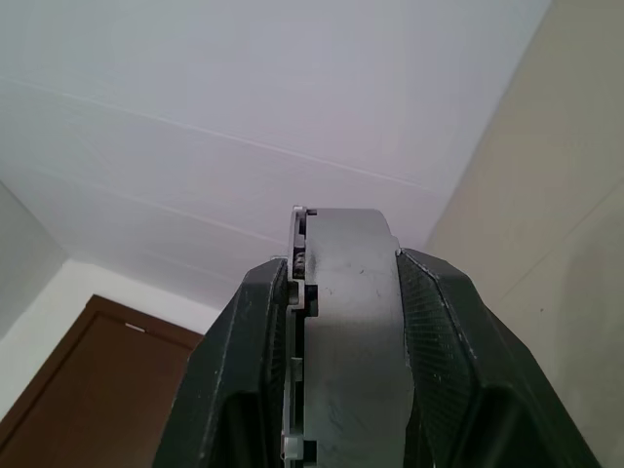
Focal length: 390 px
Estimate how far from the lens pixel column 460, row 311 is. -> approximately 0.07m
In this image, which is closer: pixel column 260, row 302 or pixel column 340, row 252? -> pixel column 260, row 302
What's the depth to pixel column 463, row 447? -> approximately 0.06m
Between pixel column 249, row 329 and pixel column 315, row 270, what's closest to the camera? -> pixel column 249, row 329
Looking at this photo, what's the depth of pixel column 421, row 267? -> approximately 0.08m
I need the actual distance from pixel column 260, row 302 to pixel column 463, row 447, not the on-screen one. -> approximately 0.04m
What is the Euclidean distance between pixel column 460, row 311 and pixel column 249, row 329? -> approximately 0.04m
